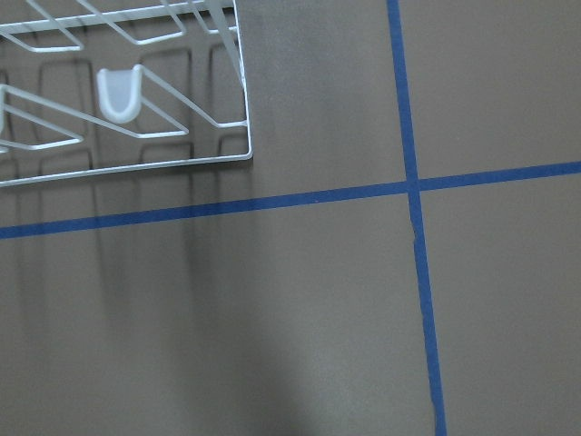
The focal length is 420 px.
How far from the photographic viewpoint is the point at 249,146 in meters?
0.343

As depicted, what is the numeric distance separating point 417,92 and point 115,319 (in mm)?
318

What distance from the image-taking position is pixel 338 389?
1.152ft

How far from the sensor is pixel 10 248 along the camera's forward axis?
1.162 ft

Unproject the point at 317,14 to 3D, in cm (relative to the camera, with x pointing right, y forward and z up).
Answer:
(2.2, 35.5, 17.0)

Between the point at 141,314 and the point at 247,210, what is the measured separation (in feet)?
0.411

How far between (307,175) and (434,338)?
173mm

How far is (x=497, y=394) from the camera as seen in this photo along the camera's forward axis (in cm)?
35.0

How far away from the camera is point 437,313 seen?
0.351m

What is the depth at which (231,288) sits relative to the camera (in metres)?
0.353

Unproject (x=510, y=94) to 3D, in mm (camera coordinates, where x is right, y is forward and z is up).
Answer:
(184, 352, 102)

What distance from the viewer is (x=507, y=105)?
35.2cm

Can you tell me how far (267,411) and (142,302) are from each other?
5.44 inches

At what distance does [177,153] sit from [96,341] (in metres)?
0.172

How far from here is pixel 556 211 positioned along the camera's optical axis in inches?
13.83

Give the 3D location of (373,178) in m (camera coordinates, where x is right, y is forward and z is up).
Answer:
(0.069, 0.353, 0.032)

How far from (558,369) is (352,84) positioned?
11.58 inches

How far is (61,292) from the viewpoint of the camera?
354 mm
